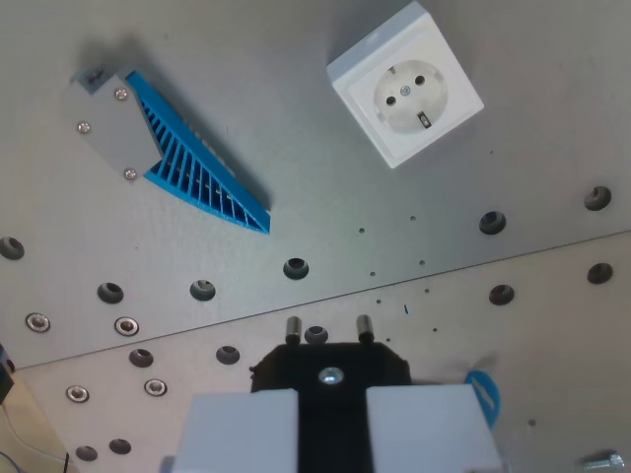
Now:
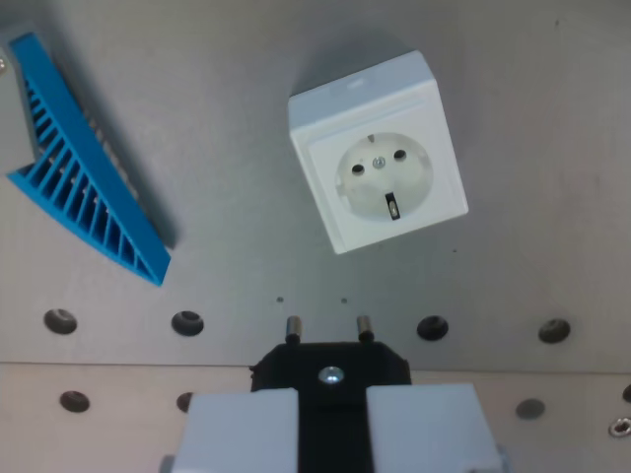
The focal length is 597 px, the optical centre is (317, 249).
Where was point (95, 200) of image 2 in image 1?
[208, 179]
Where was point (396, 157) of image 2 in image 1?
[417, 82]
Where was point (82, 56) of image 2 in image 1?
[173, 80]
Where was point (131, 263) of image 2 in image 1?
[244, 221]
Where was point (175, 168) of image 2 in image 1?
[256, 144]
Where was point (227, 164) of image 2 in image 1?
[293, 130]
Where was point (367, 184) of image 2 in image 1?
[401, 110]
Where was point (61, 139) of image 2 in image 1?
[175, 139]
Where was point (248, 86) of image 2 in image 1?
[294, 65]
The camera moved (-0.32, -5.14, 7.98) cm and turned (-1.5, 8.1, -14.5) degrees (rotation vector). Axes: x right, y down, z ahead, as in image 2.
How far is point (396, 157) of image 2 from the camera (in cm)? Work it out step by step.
Match in image 1: (417, 82)
Lens distortion: small
Corrected for the turn = (417, 82) rotated by (1.5, -8.1, 14.5) degrees = (373, 88)
Shift in y = 88 - 157 = -69 px
Pixels from centre = 88 - 249 = -161 px
Depth = (focal length × move down - pixels from centre × move ahead) / shift = (597 × (-5.14) - (-161) × 7.98) / (-69) = (-3068.58 - (-1284.78)) / (-69) = -1783.8 / (-69) = 25.9 cm
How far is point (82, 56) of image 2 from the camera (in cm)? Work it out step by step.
Match in image 1: (173, 80)
Lens distortion: small
Corrected for the turn = (173, 80) rotated by (1.5, -8.1, 14.5) degrees = (132, 13)
Shift in x = 132 - 82 = 50 px
Pixels from centre = 132 - 317 = -185 px
Depth = (focal length × move right - pixels from centre × move ahead) / shift = (597 × (-0.32) - (-185) × 7.98) / 50 = (-191.04 - (-1476.3)) / 50 = 1285.26 / 50 = 25.7 cm
